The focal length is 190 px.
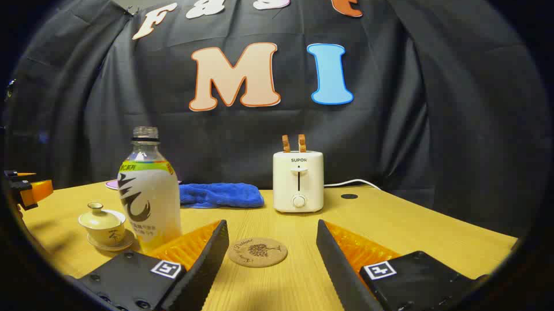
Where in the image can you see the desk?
(427, 243)

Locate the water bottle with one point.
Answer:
(149, 191)

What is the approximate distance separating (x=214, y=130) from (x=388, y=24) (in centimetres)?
140.5

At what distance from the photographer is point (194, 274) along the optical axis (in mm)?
70

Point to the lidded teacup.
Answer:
(103, 227)

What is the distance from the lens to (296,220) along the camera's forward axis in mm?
485

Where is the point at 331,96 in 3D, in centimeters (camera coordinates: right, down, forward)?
(27.5, -33.7, 86.0)

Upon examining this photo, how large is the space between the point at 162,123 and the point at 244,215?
2.382 ft

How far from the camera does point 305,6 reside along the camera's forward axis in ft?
2.727

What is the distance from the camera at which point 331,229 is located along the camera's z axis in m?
0.134

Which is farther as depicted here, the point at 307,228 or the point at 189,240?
the point at 307,228

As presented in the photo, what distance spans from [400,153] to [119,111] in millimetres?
1666

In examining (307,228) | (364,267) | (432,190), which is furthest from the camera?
(432,190)

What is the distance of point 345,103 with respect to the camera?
0.861 m

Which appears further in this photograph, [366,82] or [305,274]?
[366,82]

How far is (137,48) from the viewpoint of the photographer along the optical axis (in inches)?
31.81

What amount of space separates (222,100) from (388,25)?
4.141ft

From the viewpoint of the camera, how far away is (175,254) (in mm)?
87

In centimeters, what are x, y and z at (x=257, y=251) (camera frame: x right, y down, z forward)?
(-3.7, 21.0, 31.2)

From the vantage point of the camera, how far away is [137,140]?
158 millimetres

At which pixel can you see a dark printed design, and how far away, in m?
(257,251), 0.311 m
